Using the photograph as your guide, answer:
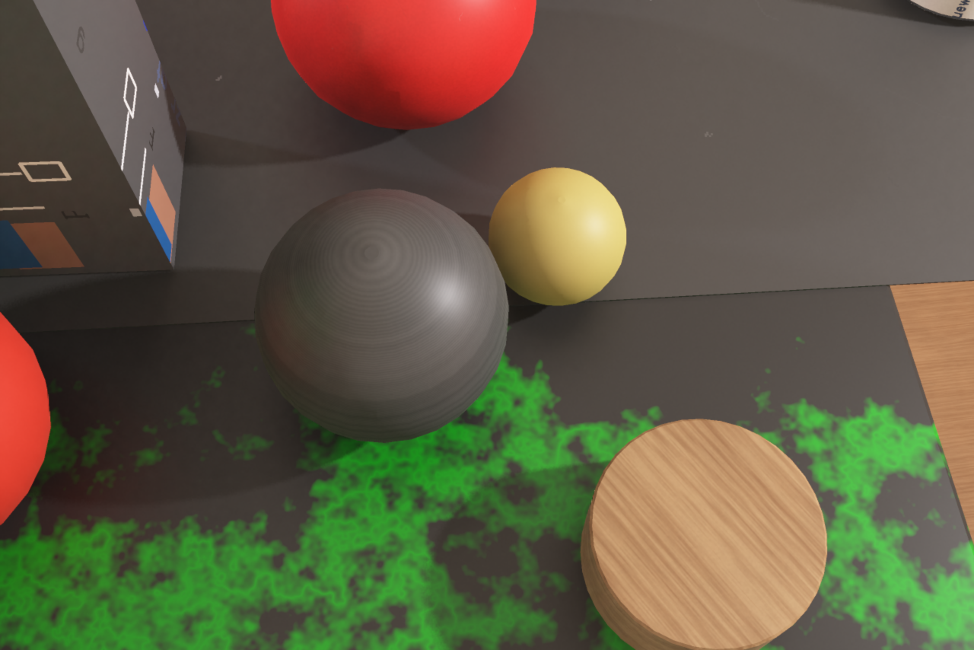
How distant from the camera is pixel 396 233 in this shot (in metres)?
0.259

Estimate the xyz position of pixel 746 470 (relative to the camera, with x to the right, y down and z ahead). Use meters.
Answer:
(0.066, 0.037, 0.275)

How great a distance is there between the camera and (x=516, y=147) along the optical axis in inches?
13.79

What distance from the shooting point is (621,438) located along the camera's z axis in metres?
0.307

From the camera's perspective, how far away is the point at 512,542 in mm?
294

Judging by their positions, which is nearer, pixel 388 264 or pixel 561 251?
pixel 388 264

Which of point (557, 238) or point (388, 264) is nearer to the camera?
point (388, 264)

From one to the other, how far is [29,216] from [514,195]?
13.4 cm

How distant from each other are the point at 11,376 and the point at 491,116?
17.1cm

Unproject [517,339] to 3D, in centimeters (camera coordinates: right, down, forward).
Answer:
(0.9, 0.4, 32.1)

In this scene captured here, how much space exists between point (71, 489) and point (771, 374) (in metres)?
0.202

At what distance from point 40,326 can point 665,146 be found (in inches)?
7.95

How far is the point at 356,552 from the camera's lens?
0.292 m

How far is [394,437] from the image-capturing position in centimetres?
27.5

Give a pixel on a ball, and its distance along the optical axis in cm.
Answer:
(557, 236), 29.3 cm

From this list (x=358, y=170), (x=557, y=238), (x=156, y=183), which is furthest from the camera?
(x=358, y=170)

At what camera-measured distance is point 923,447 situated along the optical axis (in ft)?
1.007

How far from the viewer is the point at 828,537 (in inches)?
11.62
